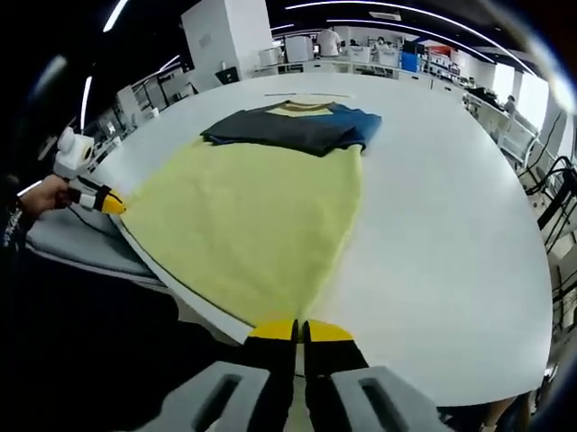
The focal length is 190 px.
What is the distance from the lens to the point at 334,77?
0.637 metres

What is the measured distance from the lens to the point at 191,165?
0.270m

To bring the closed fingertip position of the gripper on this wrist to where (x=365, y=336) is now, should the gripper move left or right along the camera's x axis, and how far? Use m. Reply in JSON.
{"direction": "right", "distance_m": 0.033}

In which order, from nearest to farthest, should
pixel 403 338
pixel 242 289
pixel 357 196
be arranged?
1. pixel 403 338
2. pixel 242 289
3. pixel 357 196

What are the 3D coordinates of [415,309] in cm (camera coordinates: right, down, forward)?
(8.4, 5.6, 10.8)

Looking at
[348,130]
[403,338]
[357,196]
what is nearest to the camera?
[403,338]

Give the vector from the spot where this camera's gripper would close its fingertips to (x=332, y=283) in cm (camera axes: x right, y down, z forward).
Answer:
(1.3, -1.8, 0.1)

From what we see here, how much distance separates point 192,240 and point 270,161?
0.133 m

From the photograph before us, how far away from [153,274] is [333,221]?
0.205 metres

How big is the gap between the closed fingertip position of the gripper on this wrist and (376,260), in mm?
60

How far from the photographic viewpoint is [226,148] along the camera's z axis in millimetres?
281

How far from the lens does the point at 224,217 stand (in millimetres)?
177

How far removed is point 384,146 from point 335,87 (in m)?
0.440

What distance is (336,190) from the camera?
0.183 metres

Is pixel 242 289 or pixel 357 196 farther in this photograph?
pixel 357 196

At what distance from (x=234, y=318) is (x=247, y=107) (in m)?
0.522

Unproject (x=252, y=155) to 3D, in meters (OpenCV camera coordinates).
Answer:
(-0.062, -0.106, 0.246)

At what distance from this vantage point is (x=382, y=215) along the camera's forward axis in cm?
16.1

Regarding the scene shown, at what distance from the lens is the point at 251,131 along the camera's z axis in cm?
28.9

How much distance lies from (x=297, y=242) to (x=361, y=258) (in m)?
0.051

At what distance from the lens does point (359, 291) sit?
0.407 ft

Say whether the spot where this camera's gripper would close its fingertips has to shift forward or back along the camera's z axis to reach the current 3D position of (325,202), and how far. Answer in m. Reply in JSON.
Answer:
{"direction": "forward", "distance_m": 0.043}

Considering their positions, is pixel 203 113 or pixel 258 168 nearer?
pixel 258 168

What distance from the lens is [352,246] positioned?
0.146 m

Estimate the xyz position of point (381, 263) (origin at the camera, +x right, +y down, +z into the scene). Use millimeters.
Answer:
(65, 25, 134)

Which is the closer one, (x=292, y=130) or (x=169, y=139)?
(x=292, y=130)

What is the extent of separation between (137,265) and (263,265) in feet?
0.551
